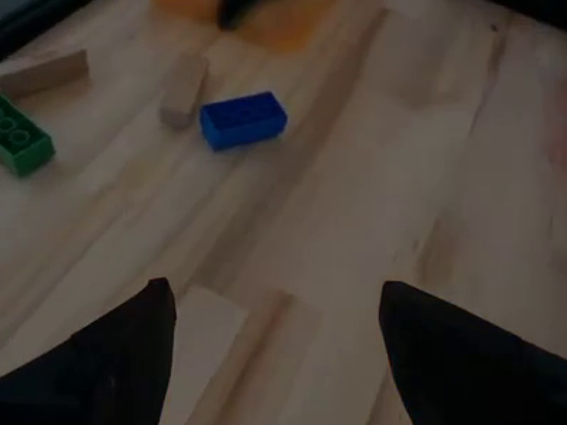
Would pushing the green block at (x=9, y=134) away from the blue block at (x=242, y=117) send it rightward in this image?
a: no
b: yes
a

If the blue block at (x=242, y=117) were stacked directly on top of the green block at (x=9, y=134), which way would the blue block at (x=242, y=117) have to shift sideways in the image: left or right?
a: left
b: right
a

